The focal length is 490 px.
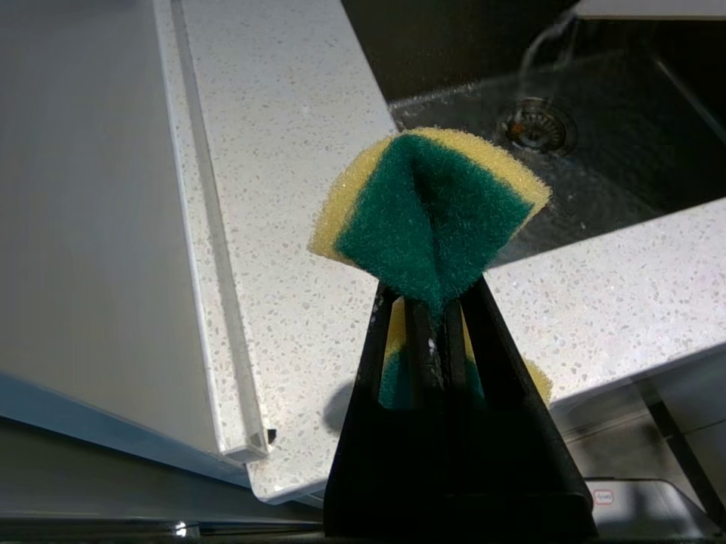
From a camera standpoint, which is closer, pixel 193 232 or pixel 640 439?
pixel 193 232

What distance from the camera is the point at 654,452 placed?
0.958 meters

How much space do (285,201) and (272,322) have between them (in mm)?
102

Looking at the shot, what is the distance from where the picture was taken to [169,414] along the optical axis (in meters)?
0.211

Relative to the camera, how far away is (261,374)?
1.053 ft

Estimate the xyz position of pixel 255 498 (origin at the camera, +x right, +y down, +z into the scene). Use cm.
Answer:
(-6.9, 14.6, 31.7)

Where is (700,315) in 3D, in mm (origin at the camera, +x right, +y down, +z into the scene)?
(230, 29, 322)

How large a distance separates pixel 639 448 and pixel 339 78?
0.943 meters

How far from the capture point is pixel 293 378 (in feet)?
1.043

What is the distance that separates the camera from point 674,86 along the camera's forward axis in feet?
2.363

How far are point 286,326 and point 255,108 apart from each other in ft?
0.697

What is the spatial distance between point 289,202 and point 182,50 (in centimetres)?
18.3

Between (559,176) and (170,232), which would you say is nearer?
(170,232)

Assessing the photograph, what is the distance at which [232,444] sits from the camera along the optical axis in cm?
25.8

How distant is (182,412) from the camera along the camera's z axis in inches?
8.86

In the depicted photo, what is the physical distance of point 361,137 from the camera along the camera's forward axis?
0.414 m

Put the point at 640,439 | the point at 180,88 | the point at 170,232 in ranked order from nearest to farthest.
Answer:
the point at 170,232
the point at 180,88
the point at 640,439

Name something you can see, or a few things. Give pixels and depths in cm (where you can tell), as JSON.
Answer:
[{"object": "green-and-yellow sponge", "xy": [430, 216]}, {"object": "counter", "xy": [294, 151], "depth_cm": 41.1}]
